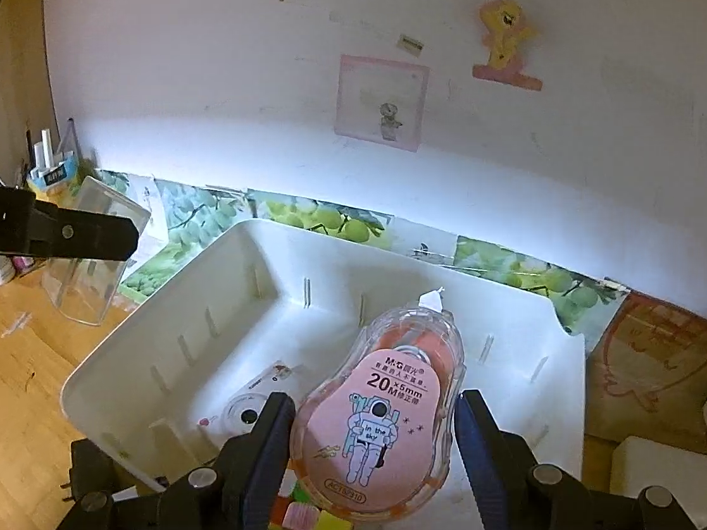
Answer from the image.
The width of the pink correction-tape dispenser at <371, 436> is forty-two millimetres.
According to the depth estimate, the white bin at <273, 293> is three hundred ninety-four millimetres from the camera.
